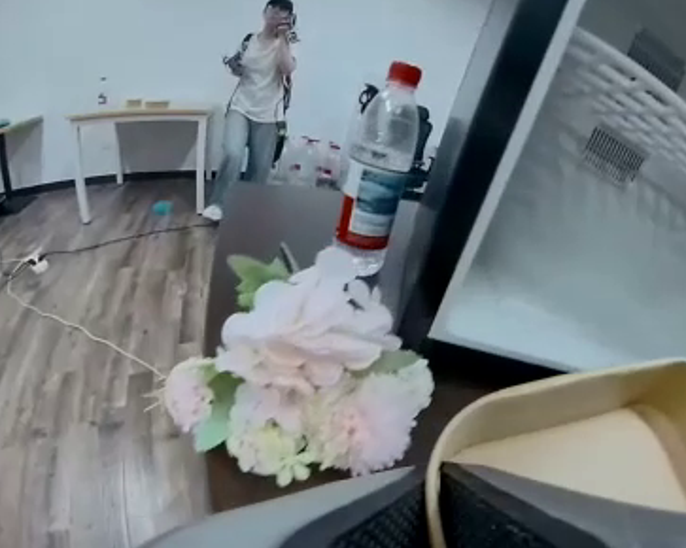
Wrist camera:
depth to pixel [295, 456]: 5.2 in
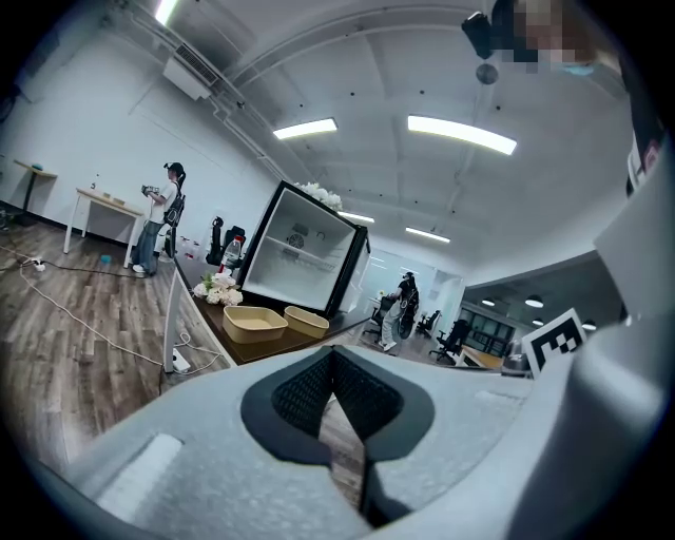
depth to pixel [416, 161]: 107.7 in
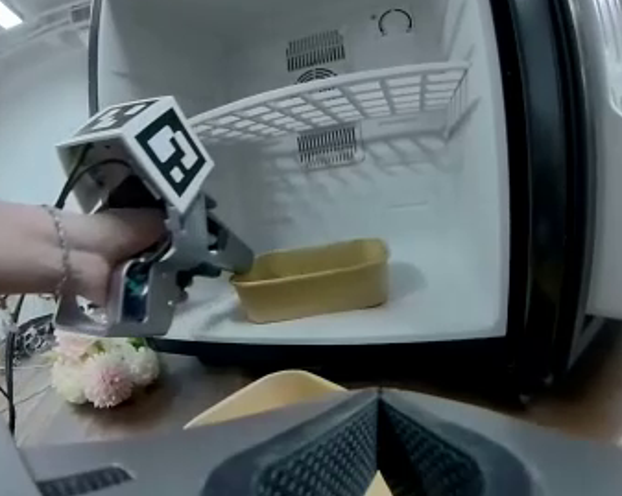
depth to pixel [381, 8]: 12.6 in
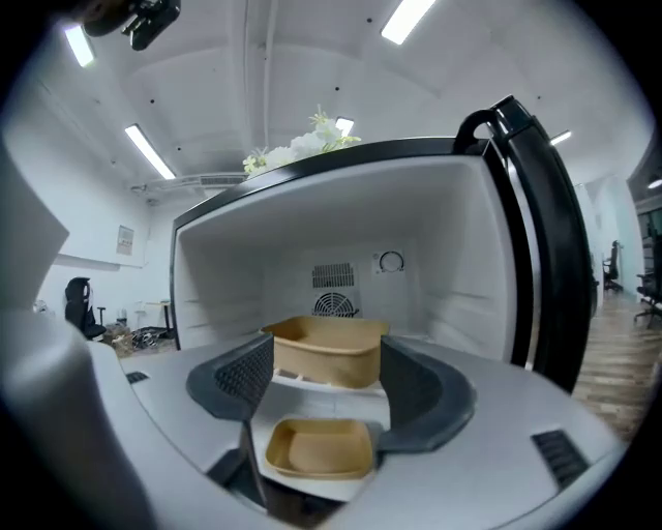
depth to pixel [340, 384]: 5.3 in
